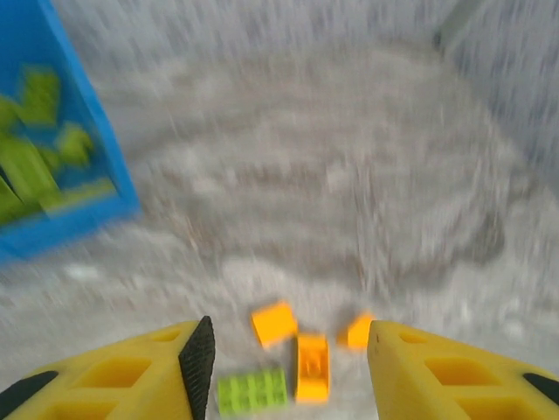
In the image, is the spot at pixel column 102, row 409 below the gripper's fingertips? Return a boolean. True.
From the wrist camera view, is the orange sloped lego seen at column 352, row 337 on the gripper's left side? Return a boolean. False
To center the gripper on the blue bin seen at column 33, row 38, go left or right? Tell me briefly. Left, judging by the image.
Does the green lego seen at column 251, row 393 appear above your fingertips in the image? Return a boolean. False.
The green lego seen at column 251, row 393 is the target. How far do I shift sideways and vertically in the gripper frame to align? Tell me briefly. Go 3.3 cm left and 21.6 cm down.
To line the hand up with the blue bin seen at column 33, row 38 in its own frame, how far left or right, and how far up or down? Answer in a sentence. It's 27.2 cm left and 8.1 cm up in the gripper's frame.
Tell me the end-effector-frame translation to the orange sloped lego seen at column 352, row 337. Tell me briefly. Go 6.5 cm right, 18.9 cm down and 18.5 cm forward.
